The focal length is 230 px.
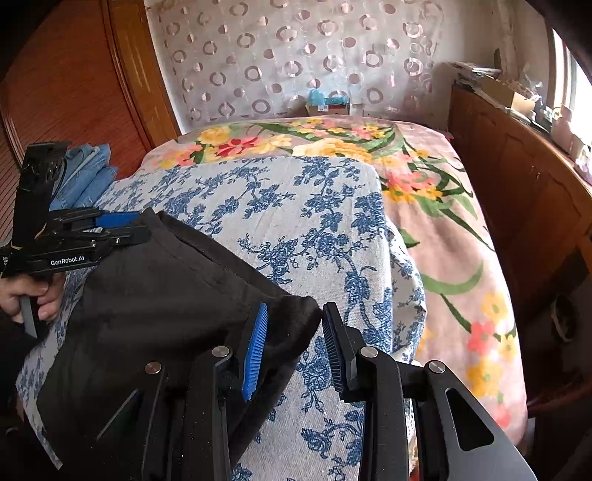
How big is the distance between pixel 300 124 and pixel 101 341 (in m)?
1.152

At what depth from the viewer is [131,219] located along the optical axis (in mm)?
210

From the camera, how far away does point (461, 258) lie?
0.442m

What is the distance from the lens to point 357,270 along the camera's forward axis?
17.3cm

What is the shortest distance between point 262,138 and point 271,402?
104.8cm

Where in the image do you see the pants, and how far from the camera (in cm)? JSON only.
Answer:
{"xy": [155, 292], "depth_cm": 16.5}

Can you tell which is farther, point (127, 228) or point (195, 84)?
point (195, 84)

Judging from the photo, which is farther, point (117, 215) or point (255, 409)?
point (117, 215)

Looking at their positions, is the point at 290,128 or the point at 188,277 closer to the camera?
the point at 188,277

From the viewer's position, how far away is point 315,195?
0.779 feet

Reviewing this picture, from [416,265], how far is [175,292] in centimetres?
45.4

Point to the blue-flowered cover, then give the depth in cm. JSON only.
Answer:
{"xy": [296, 222], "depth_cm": 21.5}

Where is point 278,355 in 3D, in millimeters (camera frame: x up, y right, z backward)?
(-59, -9, -129)

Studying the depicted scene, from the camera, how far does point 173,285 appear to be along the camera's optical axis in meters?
0.170

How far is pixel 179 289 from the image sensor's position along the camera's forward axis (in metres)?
0.168

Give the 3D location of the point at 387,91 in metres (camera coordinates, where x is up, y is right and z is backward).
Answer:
(1.220, 0.698, -1.302)

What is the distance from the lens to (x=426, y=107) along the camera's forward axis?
1.284 meters

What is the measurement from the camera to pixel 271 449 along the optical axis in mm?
101

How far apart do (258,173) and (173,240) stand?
0.457 feet
